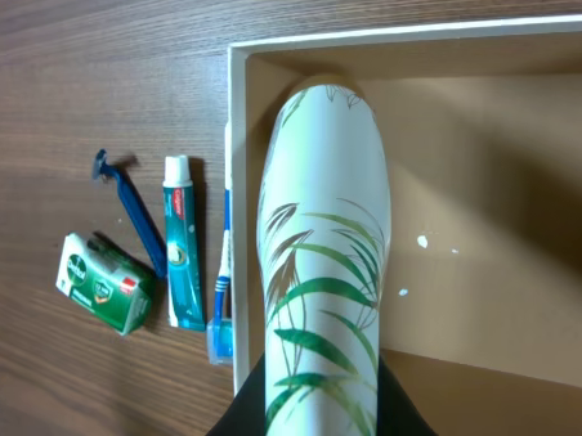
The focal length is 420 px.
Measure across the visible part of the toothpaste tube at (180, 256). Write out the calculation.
True span: about 14.3 cm
Edge pixels: (172, 157), (187, 328)
Span in pixels = sqrt((187 - 172)^2 + (328 - 157)^2) = 172 px
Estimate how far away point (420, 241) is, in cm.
26.9
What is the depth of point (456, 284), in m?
0.264
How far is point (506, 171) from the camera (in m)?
0.244
